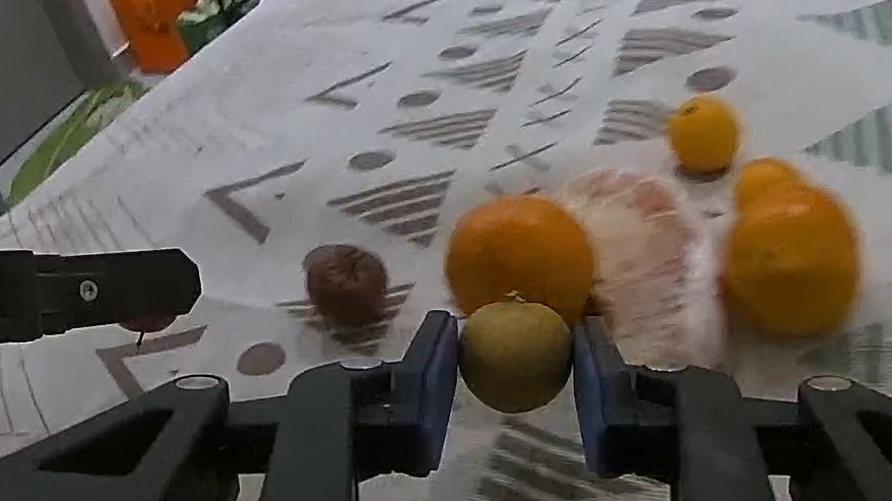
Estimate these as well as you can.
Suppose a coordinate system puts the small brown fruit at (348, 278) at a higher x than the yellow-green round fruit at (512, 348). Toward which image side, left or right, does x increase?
left
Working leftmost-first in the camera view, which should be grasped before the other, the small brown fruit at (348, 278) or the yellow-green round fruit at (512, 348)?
the small brown fruit
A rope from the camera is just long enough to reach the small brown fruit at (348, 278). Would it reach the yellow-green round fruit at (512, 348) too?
yes
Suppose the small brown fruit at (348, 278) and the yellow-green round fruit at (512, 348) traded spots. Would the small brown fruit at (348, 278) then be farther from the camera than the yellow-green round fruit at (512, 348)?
no
